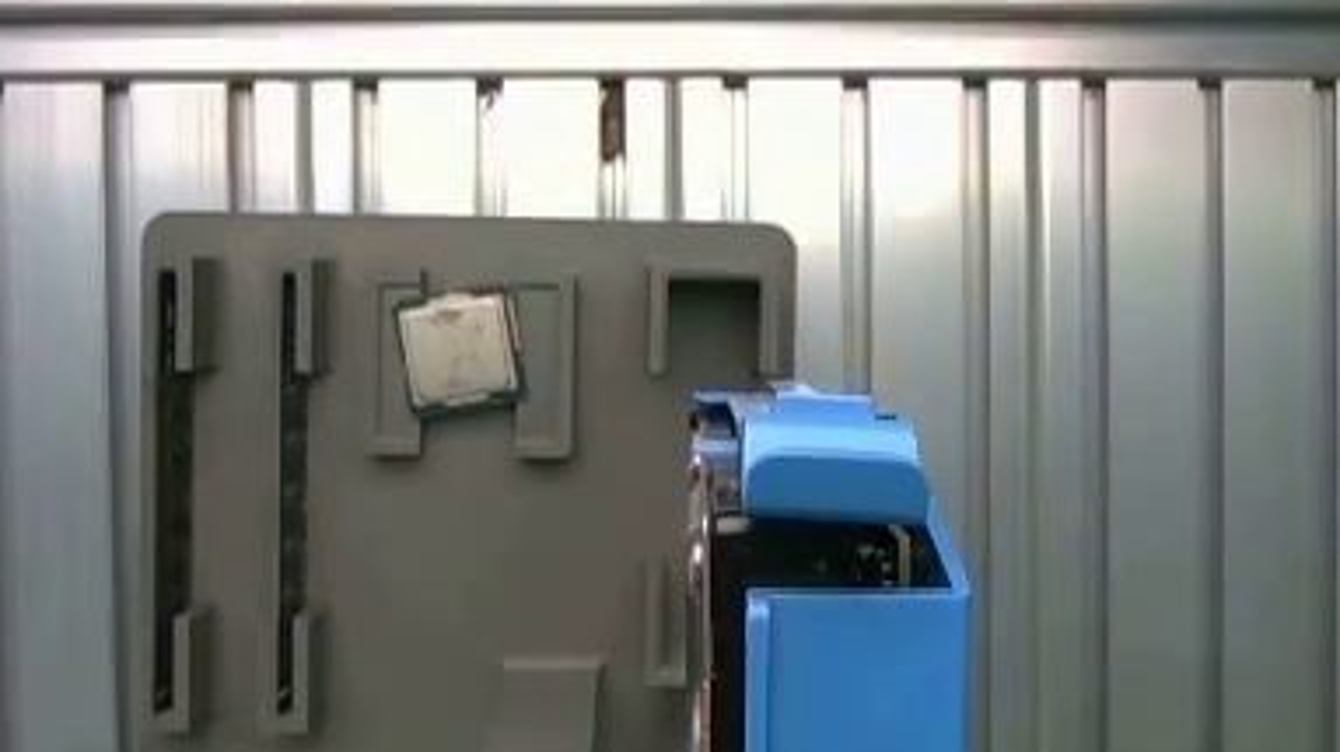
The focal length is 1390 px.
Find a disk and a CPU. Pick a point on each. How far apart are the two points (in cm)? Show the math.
Disk: pixel (844, 662), depth ~ 11.5 cm
CPU: pixel (456, 351), depth ~ 43.1 cm
Gap in the image plane ~ 9.7 cm
Depth gap = 43.1 - 11.5 = 31.6 cm
Straight-line distance = sqrt(gap in the image plane**2 + depth gap**2) = sqrt(9.7**2 + 31.6**2) = 33.1 cm
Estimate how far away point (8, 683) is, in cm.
44.6
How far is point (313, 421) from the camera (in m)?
0.44
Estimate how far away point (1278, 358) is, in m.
0.47
